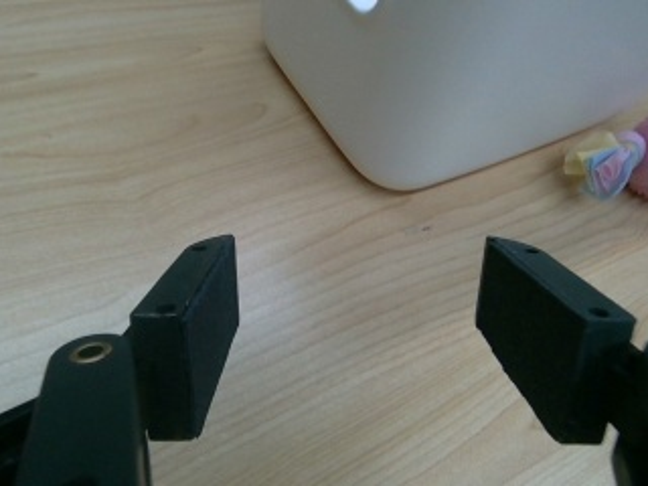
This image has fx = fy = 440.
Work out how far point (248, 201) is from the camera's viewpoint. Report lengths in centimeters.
22.7 cm
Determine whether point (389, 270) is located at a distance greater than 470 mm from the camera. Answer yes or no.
no
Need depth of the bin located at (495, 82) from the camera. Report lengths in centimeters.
18.9 cm
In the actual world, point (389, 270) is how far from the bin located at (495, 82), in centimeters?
9.8 cm
